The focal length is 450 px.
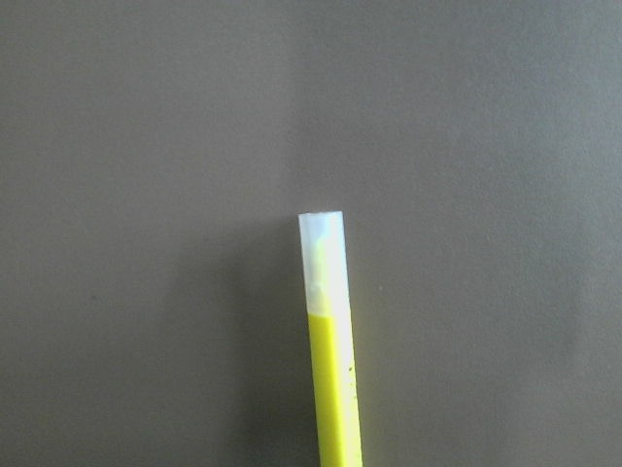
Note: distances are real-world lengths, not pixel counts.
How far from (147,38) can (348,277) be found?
0.113m

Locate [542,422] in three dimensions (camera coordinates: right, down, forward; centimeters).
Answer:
(9.0, 7.4, 17.5)

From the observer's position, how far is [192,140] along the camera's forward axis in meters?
0.163

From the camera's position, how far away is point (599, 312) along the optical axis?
0.172 meters

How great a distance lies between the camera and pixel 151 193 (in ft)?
0.538

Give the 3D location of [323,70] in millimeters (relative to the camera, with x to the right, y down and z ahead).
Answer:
(4, -58, 162)

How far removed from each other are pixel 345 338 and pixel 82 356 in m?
0.099

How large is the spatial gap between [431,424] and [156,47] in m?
0.173

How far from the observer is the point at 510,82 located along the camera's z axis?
16.4cm

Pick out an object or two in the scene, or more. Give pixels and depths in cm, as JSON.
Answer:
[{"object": "yellow pen", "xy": [329, 371], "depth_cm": 15.8}]

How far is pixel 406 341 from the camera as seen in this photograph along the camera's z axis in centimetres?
17.0

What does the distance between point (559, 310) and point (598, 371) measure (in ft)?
0.096

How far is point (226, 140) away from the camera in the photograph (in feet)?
0.536

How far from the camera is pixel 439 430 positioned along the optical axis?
0.173 meters

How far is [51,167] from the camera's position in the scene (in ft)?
0.533
